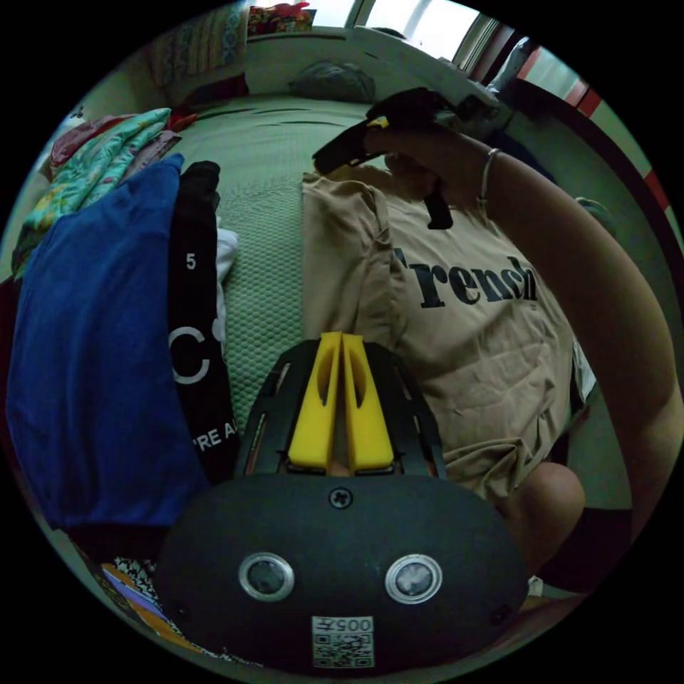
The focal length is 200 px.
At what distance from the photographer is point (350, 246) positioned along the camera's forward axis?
0.309 metres

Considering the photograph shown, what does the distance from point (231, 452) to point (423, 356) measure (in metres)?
0.300

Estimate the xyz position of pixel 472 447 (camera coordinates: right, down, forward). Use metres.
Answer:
(0.228, 0.177, 0.290)

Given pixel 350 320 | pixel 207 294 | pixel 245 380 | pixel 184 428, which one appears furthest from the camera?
pixel 350 320

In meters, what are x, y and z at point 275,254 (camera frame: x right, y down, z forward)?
(-0.110, -0.148, 0.285)

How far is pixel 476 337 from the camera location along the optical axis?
32.9 cm

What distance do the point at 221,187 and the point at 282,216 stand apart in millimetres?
227

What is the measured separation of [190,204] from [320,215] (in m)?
0.220

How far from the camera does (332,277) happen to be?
0.289m

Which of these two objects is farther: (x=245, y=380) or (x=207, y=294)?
(x=245, y=380)

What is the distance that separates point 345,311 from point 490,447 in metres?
0.360

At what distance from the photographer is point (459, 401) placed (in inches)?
12.23

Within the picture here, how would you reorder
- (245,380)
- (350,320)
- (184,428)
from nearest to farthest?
(184,428)
(245,380)
(350,320)

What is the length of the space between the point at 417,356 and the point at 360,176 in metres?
0.401

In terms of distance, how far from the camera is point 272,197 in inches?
12.46

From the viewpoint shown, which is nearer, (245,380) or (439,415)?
(245,380)

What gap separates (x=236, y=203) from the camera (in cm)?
31.0

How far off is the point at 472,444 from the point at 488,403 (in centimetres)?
8.7

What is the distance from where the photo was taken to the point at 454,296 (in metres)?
0.345

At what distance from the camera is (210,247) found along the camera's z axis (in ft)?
0.566

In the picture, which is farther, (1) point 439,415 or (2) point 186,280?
(1) point 439,415

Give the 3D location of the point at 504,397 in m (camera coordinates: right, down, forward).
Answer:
(0.334, 0.104, 0.333)

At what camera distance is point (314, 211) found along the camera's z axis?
1.009 ft
